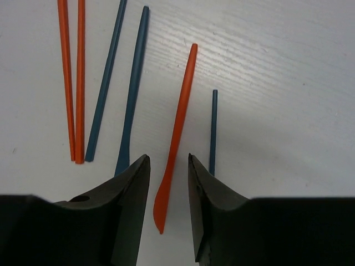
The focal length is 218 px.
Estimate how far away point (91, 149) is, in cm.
21.4
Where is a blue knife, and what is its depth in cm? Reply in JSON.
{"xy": [133, 83], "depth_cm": 19.8}
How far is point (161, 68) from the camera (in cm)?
19.5
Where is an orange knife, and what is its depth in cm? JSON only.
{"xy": [180, 105], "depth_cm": 19.7}
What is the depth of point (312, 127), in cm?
19.0
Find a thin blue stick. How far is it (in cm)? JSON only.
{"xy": [213, 127], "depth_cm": 19.9}
